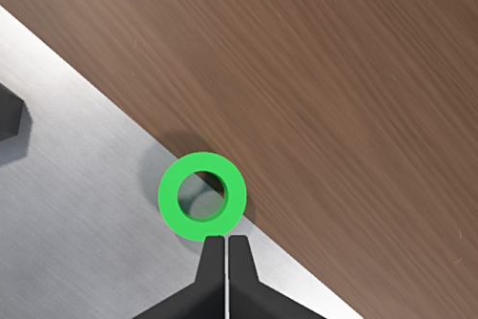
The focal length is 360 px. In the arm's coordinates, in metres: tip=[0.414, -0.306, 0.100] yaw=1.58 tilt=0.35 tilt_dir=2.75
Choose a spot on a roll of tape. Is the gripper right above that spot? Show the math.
Roll of tape: at (215, 221)
Where the gripper would land: (206, 227)
Error right in the image ~ 0.005 m
Error up in the image ~ 0.004 m
Image right, in the arm's axes = (cos(yaw), sin(yaw)) = (cos(1.58), sin(1.58)) = (-0.009, 1.000)
Image up, in the arm's axes = (-sin(yaw), cos(yaw)) = (-1.000, -0.009)
Move = error right * image right + error up * image up = 0.005 * (-0.009, 1.000) + 0.004 * (-1.000, -0.009) = (-0.004, 0.005) m
Target = tip + move = (0.414, -0.306) + (-0.004, 0.005) = (0.410, -0.301) m
Distance to move = sqrt((-0.004)**2 + 0.005**2) = 0.006 m
Lined up (within 0.02 m)? 0.006 < 0.02, so yes
